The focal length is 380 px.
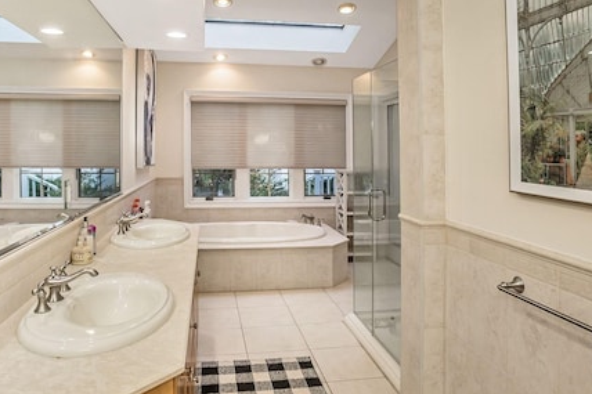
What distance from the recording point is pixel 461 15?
172 centimetres

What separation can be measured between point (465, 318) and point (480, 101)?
99cm

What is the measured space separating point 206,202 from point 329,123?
1813 millimetres

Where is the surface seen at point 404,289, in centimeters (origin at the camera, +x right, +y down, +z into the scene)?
(58, 49, 219)

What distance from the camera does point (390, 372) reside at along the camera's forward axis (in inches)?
100

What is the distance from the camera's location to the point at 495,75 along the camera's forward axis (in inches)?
61.8

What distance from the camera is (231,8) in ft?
9.75

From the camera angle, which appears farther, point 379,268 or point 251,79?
point 251,79

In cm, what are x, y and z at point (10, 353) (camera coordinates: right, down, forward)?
(-84, 45, 112)

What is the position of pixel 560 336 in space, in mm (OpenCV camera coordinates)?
(889, 463, 1403)

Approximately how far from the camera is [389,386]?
2.51 meters

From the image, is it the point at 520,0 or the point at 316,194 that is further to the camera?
the point at 316,194

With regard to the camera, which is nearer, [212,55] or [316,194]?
[212,55]

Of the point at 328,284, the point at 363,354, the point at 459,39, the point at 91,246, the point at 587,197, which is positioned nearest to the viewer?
the point at 587,197

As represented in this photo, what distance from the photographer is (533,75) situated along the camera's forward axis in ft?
4.55

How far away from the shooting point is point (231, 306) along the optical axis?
11.9ft

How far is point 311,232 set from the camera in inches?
177

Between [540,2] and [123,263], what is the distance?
220 centimetres

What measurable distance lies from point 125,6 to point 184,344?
1.90 meters

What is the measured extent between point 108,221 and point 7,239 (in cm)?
129

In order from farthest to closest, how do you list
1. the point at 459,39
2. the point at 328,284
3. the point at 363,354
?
the point at 328,284 → the point at 363,354 → the point at 459,39

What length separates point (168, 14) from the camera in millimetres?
2221

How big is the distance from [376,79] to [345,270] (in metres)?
2.25
